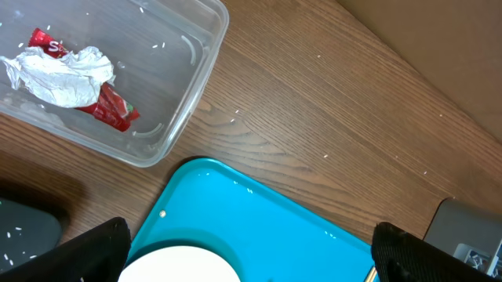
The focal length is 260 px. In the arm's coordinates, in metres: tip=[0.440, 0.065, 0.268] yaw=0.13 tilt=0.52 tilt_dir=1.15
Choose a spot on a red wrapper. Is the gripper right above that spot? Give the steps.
Red wrapper: at (110, 110)
Going straight down, the gripper lands at: (194, 162)
Offset right in the image ≈ -0.098 m
Offset up in the image ≈ 0.065 m
Image right, in the arm's axes = (cos(yaw), sin(yaw)) = (cos(0.13), sin(0.13)) = (0.992, 0.130)
Image up, in the arm's axes = (-sin(yaw), cos(yaw)) = (-0.130, 0.992)
Move = offset right × image right + offset up × image up = -0.098 × (0.992, 0.130) + 0.065 × (-0.130, 0.992) = (-0.106, 0.052) m
New position = tip + move = (0.440, 0.065) + (-0.106, 0.052) = (0.334, 0.117) m
Distance to move = √((-0.106)² + 0.052²) = 0.118 m
Lined up (within 0.02 m)? 0.118 ≥ 0.02, so no
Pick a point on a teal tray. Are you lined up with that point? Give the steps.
Teal tray: at (229, 218)
Going straight down, the gripper lands at: (194, 162)
Offset right in the image ≈ 0.051 m
Offset up in the image ≈ -0.083 m
Image right, in the arm's axes = (cos(yaw), sin(yaw)) = (cos(0.13), sin(0.13)) = (0.992, 0.130)
Image up, in the arm's axes = (-sin(yaw), cos(yaw)) = (-0.130, 0.992)
Move = offset right × image right + offset up × image up = 0.051 × (0.992, 0.130) + (-0.083) × (-0.130, 0.992) = (0.061, -0.076) m
New position = tip + move = (0.440, 0.065) + (0.061, -0.076) = (0.501, -0.011) m
Distance to move = √(0.061² + (-0.076)²) = 0.097 m
Lined up (within 0.02 m)? 0.097 ≥ 0.02, so no
